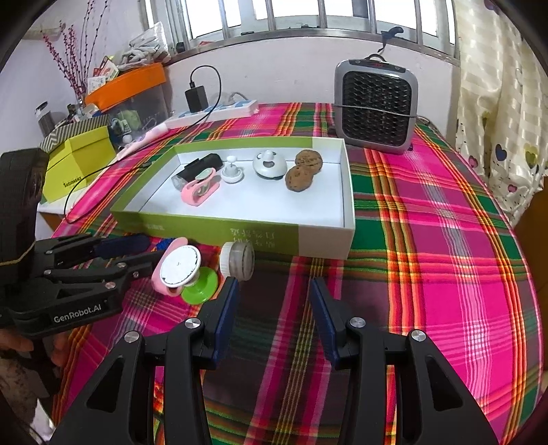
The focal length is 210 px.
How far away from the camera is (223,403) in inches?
3.65

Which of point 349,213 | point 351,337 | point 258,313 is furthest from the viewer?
point 349,213

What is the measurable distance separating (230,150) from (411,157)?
26.6 centimetres

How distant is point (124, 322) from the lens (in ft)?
0.434

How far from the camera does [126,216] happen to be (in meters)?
0.178

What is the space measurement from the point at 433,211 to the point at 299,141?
0.569ft

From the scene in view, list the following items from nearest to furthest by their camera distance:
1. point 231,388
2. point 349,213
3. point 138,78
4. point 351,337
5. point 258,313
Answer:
point 351,337 → point 231,388 → point 258,313 → point 349,213 → point 138,78

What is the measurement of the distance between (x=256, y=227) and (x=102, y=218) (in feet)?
0.864

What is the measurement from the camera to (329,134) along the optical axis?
12.34 inches

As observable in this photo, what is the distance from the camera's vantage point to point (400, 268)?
14.2cm

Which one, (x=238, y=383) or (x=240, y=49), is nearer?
(x=238, y=383)

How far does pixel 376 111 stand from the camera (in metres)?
0.219

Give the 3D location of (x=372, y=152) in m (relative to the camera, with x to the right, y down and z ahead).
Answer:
(0.140, -0.108, 0.258)

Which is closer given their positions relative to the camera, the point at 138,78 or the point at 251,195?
the point at 251,195

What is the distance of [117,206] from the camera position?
0.189 m

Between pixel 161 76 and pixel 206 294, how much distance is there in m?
0.681

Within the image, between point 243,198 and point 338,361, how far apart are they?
0.594ft

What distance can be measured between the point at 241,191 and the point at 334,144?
12.1 cm

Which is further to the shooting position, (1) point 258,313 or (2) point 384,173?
(2) point 384,173

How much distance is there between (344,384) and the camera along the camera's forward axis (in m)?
0.095

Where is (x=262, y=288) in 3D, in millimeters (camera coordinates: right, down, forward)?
(-8, 42, 147)

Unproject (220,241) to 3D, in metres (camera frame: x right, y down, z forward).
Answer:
(-0.043, 0.010, 0.168)

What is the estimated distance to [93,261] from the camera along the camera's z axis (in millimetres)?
178
